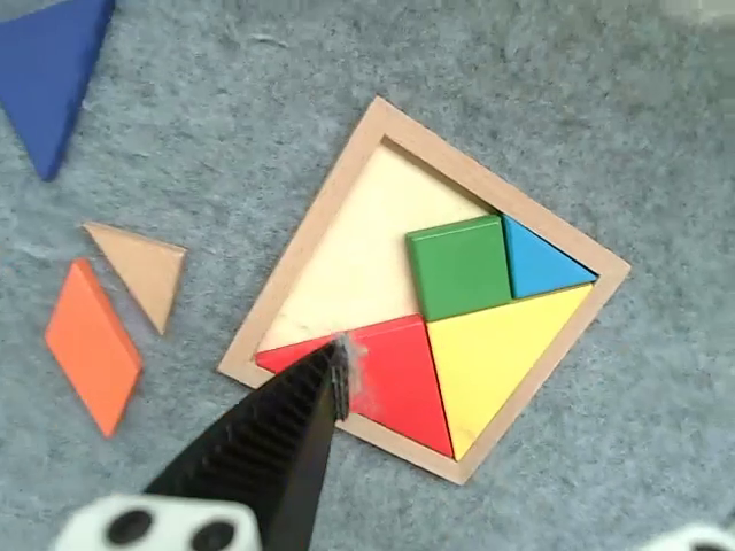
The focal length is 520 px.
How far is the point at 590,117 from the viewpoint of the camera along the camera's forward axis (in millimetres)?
196

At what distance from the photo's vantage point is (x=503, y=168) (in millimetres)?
199

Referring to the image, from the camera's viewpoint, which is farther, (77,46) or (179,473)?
(77,46)

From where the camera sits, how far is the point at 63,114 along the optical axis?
0.170m

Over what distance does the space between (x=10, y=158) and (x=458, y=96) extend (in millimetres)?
159

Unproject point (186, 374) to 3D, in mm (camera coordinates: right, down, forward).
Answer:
(-74, 41, 214)

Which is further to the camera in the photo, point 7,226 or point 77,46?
point 7,226

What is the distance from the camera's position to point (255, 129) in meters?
0.185

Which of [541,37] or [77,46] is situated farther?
[541,37]

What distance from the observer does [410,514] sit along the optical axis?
0.248 meters

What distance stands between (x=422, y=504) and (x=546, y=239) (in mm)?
138

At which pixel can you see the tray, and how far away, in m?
[301, 242], 0.196 m

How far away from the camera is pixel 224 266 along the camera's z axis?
7.90 inches

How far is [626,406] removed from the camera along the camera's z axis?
24.1cm

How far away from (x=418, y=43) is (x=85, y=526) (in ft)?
0.557

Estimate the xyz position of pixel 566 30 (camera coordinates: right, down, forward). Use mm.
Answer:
(71, -88, 186)

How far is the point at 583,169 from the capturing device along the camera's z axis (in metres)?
0.202

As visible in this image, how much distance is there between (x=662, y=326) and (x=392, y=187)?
136mm
